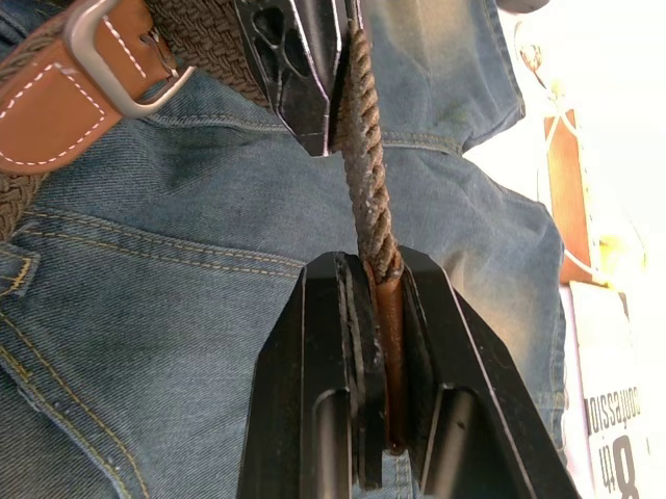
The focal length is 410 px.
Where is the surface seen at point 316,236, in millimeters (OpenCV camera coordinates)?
(-9, -5, 211)

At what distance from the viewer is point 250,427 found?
5.5 centimetres

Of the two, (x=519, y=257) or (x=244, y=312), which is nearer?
(x=244, y=312)

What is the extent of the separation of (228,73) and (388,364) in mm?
83

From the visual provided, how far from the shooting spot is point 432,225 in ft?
0.893

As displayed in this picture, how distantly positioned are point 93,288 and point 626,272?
1.704ft

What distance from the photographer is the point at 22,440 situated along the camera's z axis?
121 mm

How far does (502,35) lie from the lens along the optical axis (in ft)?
1.339

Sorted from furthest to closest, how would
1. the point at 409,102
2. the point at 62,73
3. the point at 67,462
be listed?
the point at 409,102 → the point at 67,462 → the point at 62,73

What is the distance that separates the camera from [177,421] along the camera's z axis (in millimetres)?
153

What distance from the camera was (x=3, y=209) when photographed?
113 mm

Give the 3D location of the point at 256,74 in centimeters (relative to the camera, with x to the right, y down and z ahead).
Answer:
(-1.7, -3.7, 8.7)

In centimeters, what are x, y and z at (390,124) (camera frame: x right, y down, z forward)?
(3.8, -8.1, 27.0)

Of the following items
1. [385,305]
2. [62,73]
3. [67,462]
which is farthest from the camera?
[67,462]

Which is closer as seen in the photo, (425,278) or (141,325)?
(425,278)

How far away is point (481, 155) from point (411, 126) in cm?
12.2

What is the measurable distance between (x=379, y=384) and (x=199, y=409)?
0.123m

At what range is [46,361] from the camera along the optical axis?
0.129 m

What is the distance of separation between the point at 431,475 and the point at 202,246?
132 millimetres

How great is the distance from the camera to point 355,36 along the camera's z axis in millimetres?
83

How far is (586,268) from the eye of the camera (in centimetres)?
42.4

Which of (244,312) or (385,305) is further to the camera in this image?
(244,312)

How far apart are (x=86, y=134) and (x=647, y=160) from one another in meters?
0.572
